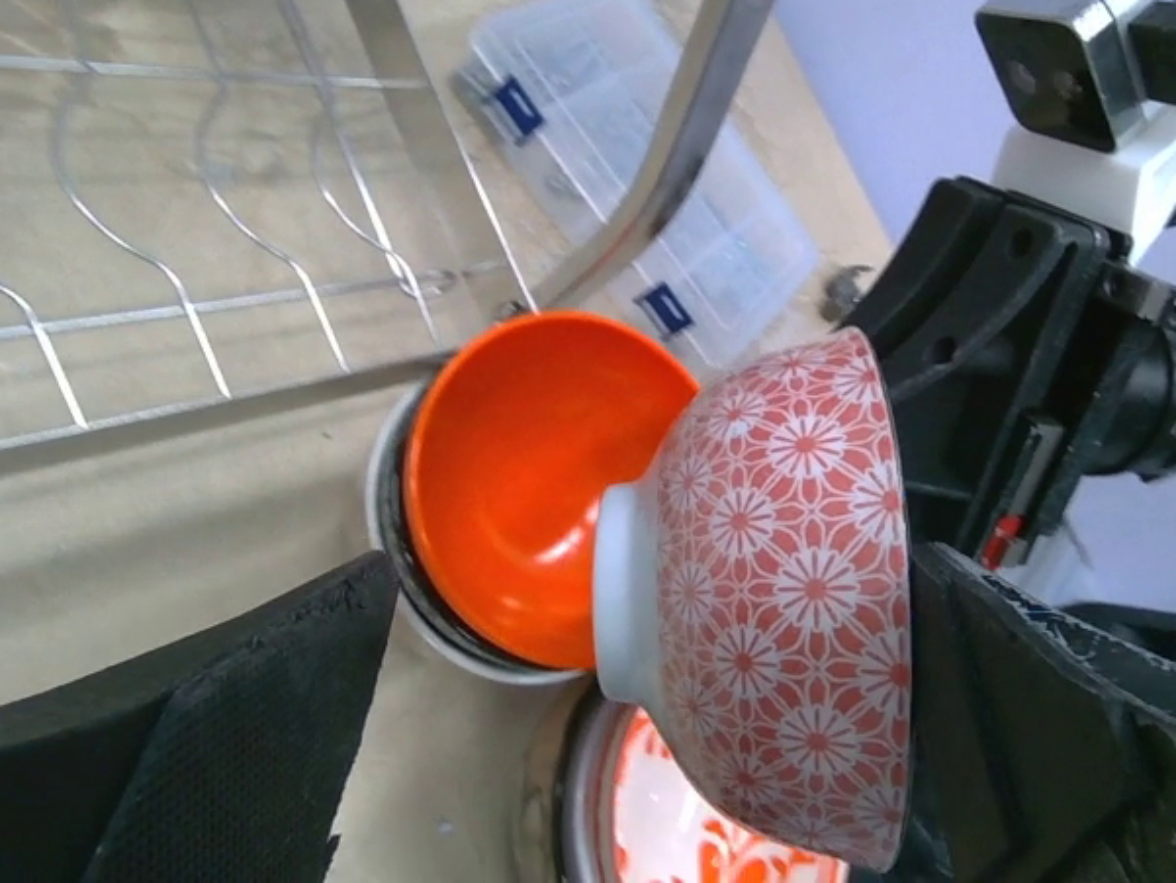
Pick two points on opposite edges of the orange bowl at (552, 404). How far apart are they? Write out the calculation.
True size ≈ 10.6 cm
Edge pixels: (472, 627), (589, 313)
Size in pixels = √((589 − 472)² + (627 − 313)²) = 335 px
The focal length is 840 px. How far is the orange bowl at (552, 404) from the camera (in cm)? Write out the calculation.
Depth = focal length × true size / size in pixels = 840 × 10.6 / 335 = 26.6 cm
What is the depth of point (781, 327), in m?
0.535
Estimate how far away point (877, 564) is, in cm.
12.9
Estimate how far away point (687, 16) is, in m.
0.588
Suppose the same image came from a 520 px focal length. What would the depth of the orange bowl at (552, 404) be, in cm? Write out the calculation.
Depth = focal length × true size / size in pixels = 520 × 10.6 / 335 = 16.5 cm
